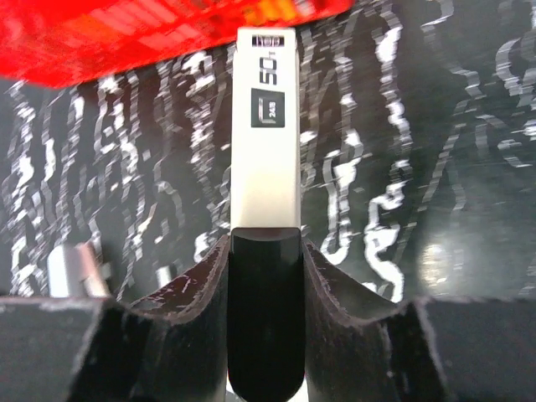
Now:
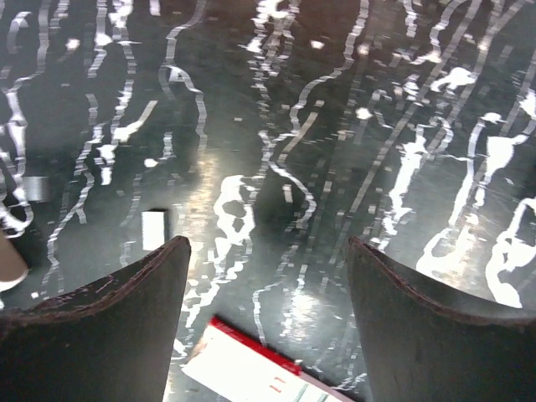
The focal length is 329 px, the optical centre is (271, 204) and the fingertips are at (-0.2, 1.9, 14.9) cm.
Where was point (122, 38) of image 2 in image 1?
[136, 174]
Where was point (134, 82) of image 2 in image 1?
[143, 197]
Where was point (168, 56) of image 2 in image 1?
[156, 178]
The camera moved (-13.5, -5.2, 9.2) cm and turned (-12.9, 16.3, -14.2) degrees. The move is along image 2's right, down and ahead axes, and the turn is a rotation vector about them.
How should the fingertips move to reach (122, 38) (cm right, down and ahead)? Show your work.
Match in image 1: (136, 174)
Lens distortion: small
Without the rotation = (136, 174) rotated by (12.9, -16.3, 14.2) degrees = (20, 28)
Parallax in x = 20 - 122 = -102 px
Pixels from centre = 20 - 271 = -251 px
Depth = (focal length * move right - pixels from centre * move ahead) / parallax = (329 * (-13.5) - (-251) * 9.2) / (-102) = (-4441.5 - (-2309.2)) / (-102) = -2132.3 / (-102) = 20.9 cm
Right of the camera ≈ -9.6 cm
Down from the camera ≈ -10.7 cm
From the fingertips = (right, down, depth) - fingertips = (-9.6, -10.7, 20.9) - (-0.2, 1.9, 14.9) = (-9.4, -12.6, 6.0) cm
Between the fingers? no
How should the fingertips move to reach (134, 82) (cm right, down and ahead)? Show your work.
Match in image 1: (143, 197)
Lens distortion: small
Without the rotation = (143, 197) rotated by (12.9, -16.3, 14.2) degrees = (27, 61)
Parallax in x = 27 - 134 = -107 px
Pixels from centre = 27 - 271 = -244 px
Depth = (focal length * move right - pixels from centre * move ahead) / parallax = (329 * (-13.5) - (-244) * 9.2) / (-107) = (-4441.5 - (-2244.8)) / (-107) = -2196.7 / (-107) = 20.5 cm
Right of the camera = (x - centre x) * depth / focal length = (134 - 271) * 20.5 / 329 = -8.5 cm
Down from the camera = (y - centre y) * depth / focal length = (82 - 204) * 20.5 / 329 = -7.6 cm
From the fingertips = (right, down, depth) - fingertips = (-8.5, -7.6, 20.5) - (-0.2, 1.9, 14.9) = (-8.3, -9.5, 5.6) cm
Between the fingers? no
